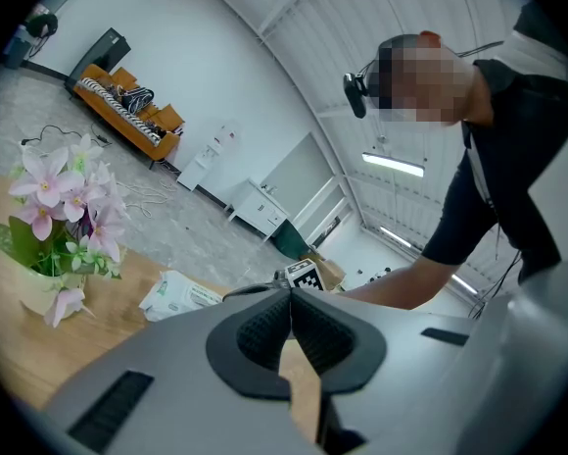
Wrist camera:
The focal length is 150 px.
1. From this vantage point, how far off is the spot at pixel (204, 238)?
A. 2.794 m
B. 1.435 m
B
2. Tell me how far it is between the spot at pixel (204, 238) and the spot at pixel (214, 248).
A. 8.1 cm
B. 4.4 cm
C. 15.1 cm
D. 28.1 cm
C
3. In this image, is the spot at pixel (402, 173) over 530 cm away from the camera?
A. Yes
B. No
B
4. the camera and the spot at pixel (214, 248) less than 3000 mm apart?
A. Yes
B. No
A
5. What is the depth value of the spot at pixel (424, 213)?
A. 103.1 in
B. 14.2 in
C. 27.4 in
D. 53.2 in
A
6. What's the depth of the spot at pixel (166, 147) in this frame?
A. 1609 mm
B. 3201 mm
A
